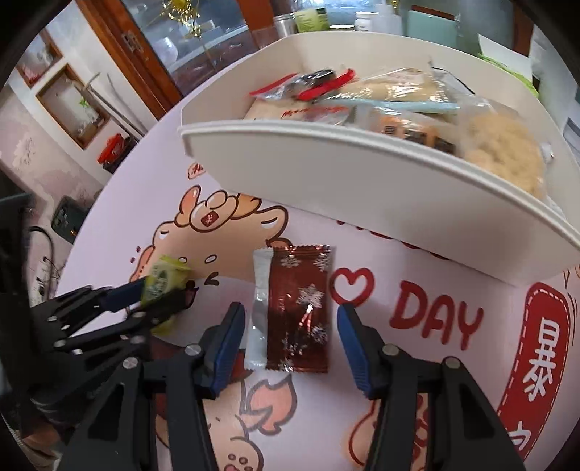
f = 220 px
Please compare the dark red snowflake snack packet seen at <297, 308> and the green packet seen at <163, 279> and say which is nearer to the camera.

dark red snowflake snack packet

For this photo, is pixel <334, 246> or the cream snack tray seen at <326, 170> closer to the camera?

cream snack tray seen at <326, 170>

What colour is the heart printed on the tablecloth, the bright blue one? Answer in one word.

Red

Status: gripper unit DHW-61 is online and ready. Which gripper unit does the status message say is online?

The status message says gripper unit DHW-61 is online.

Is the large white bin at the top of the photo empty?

No, it has packets in it.

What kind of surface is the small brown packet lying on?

It is lying on a pale pinkish table covering printed with cartoon animals and red lettering.

Let me know the depth of pixel <149, 311>. In cm, please. Number only.

12.7

Pixel <327, 209> closer than pixel <388, 367>? True or false?

false

